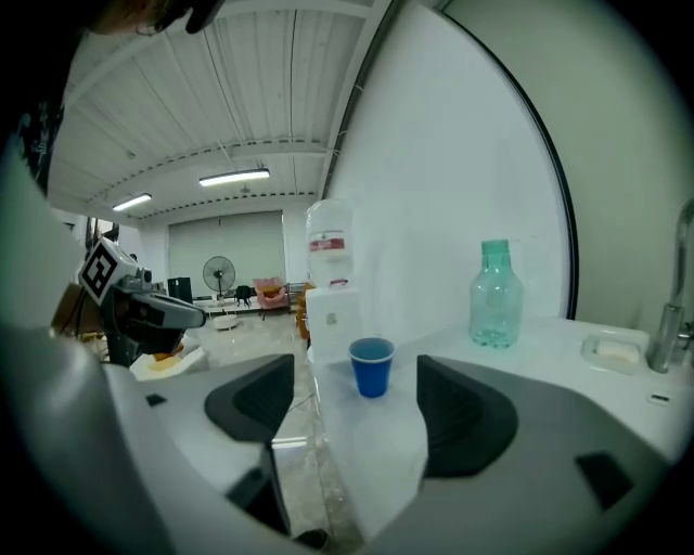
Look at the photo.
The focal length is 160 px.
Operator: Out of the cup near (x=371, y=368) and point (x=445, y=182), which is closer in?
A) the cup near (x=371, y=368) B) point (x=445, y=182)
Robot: A
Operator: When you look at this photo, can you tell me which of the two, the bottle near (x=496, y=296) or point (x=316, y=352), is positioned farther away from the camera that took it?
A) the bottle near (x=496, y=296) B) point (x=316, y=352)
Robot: B
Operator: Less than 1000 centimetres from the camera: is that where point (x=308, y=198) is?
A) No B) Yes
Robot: B
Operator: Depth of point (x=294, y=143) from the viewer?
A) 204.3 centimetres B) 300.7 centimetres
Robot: A
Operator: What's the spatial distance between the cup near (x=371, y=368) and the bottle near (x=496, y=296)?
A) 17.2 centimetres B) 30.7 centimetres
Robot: B
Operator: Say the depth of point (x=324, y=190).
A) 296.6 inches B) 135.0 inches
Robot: B
